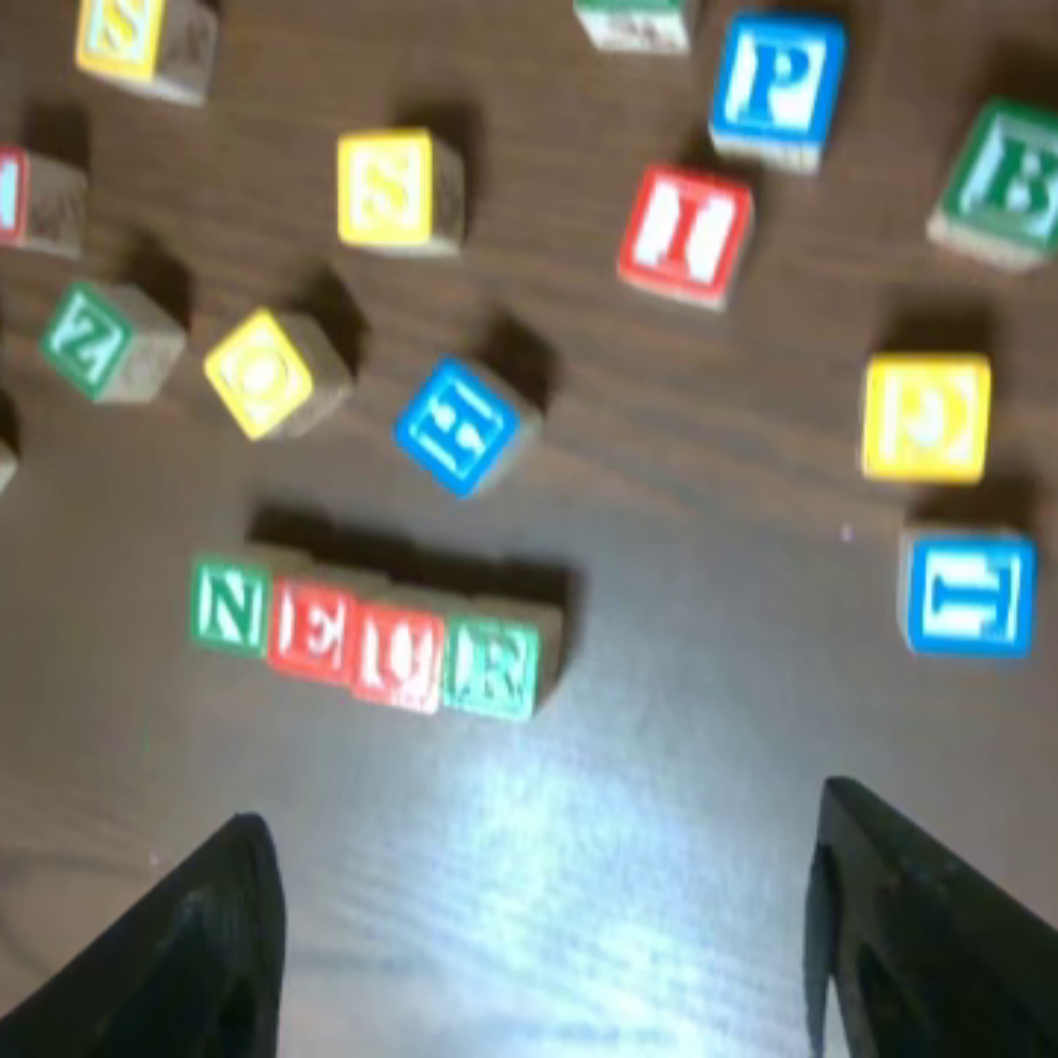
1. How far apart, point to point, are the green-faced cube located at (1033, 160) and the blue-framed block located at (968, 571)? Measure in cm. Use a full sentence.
Measured point to point, the green-faced cube located at (1033, 160) and the blue-framed block located at (968, 571) are 10.5 centimetres apart.
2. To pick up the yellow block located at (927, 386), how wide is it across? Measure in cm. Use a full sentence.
In reality, the yellow block located at (927, 386) is 3.0 centimetres wide.
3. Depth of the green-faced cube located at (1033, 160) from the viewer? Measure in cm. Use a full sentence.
In camera coordinates, the green-faced cube located at (1033, 160) has a depth of 23.5 centimetres.
